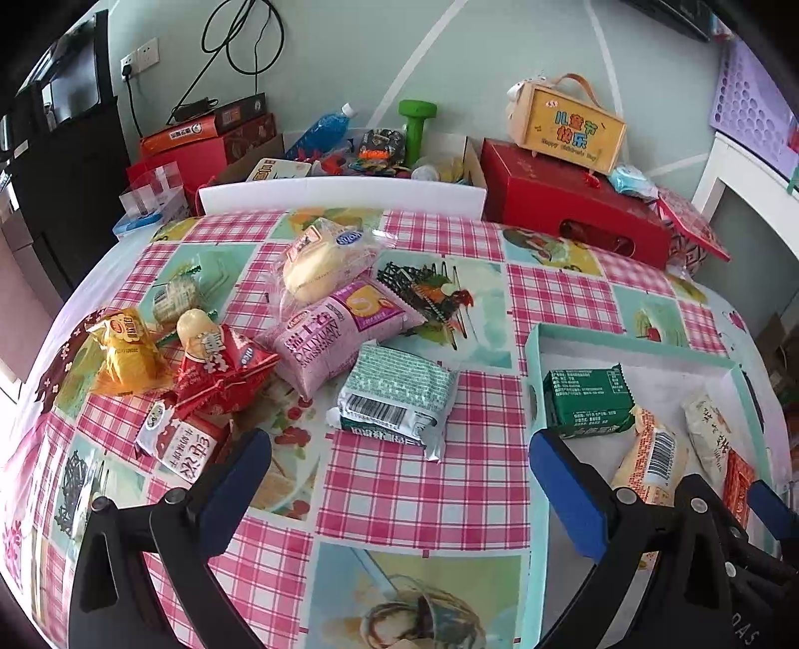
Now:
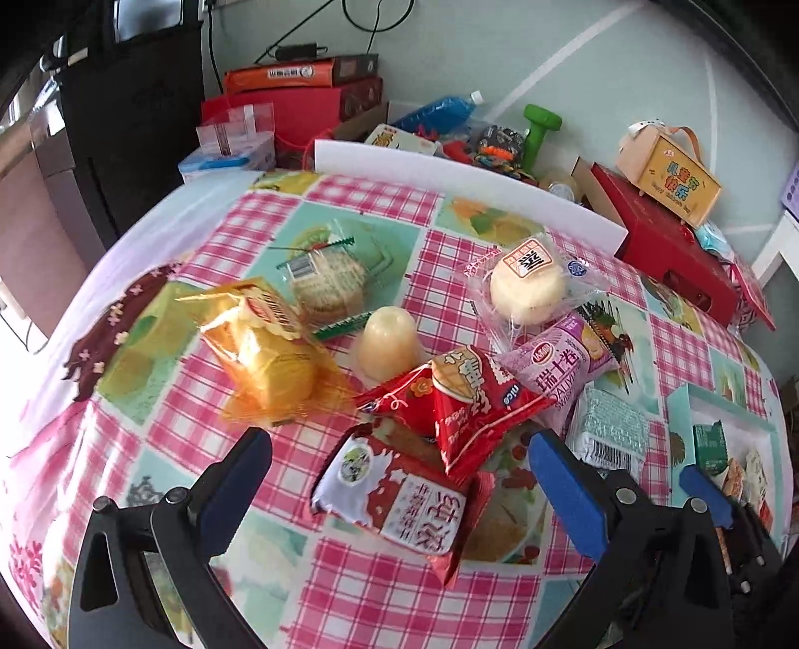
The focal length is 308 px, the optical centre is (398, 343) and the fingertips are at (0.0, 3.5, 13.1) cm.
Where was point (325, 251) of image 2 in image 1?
[176, 280]
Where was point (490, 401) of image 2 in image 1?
[228, 362]
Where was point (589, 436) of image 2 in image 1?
[346, 391]
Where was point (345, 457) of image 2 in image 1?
[151, 412]
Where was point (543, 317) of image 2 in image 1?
[321, 291]
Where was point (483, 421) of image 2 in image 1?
[221, 377]
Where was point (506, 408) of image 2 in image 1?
[243, 367]
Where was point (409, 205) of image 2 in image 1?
[254, 227]
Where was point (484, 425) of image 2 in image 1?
[220, 380]
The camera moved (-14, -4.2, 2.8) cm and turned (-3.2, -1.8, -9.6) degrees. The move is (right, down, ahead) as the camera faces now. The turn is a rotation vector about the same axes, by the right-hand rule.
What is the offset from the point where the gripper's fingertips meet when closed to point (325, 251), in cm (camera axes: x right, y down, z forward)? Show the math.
Match in image 1: (176, 280)
Lens distortion: too large to triangulate
Depth ≈ 20.8 cm
Right of the camera ≈ -5.1 cm
Down from the camera ≈ -6.6 cm
Offset = (right, down, depth) − fingertips = (-5.1, -6.6, 20.8) − (0.0, 3.5, 13.1) = (-5.1, -10.1, 7.7) cm
Would the fingertips close on that exact spot? no
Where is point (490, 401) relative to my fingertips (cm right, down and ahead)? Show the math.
Match in image 1: (228, 362)
Lens distortion: too large to triangulate
Depth ≈ 13.9 cm
Right of the camera ≈ 4.4 cm
Down from the camera ≈ 2.7 cm
Offset = (right, down, depth) − fingertips = (4.4, 2.7, 13.9) − (0.0, 3.5, 13.1) = (4.4, -0.8, 0.8) cm
Would the fingertips close on that exact spot? maybe
